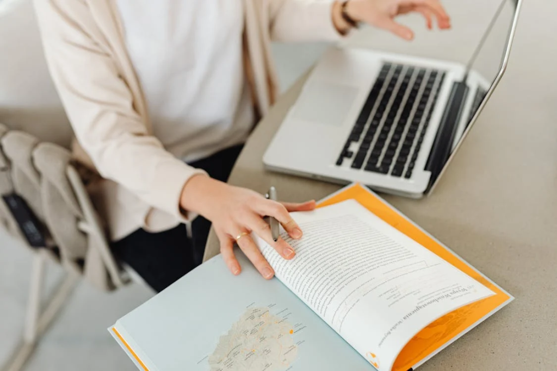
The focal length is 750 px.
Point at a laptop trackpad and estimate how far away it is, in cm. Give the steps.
Location: (325, 102)
Opposite edges: (292, 112), (357, 93)
Span in the image = √((357 − 292)² + (112 − 93)²) = 68 px
Physical span ≈ 12.6 cm
Depth = focal length × physical span ÷ span in the image = 750 × 12.6 ÷ 68 = 139.0 cm
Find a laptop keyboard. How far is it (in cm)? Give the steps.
Location: (393, 120)
Opposite edges: (366, 170), (422, 68)
Span in the image = √((422 − 366)² + (170 − 68)²) = 116 px
Physical span ≈ 20.9 cm
Depth = focal length × physical span ÷ span in the image = 750 × 20.9 ÷ 116 = 135.1 cm
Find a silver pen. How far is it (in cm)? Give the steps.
Location: (271, 218)
Opposite edges: (272, 186), (274, 241)
Span in the image = √((274 − 272)² + (241 − 186)²) = 55 px
Physical span ≈ 8.2 cm
Depth = focal length × physical span ÷ span in the image = 750 × 8.2 ÷ 55 = 111.8 cm
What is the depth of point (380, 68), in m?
1.488
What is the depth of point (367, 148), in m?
1.295
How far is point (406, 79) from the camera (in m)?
1.448
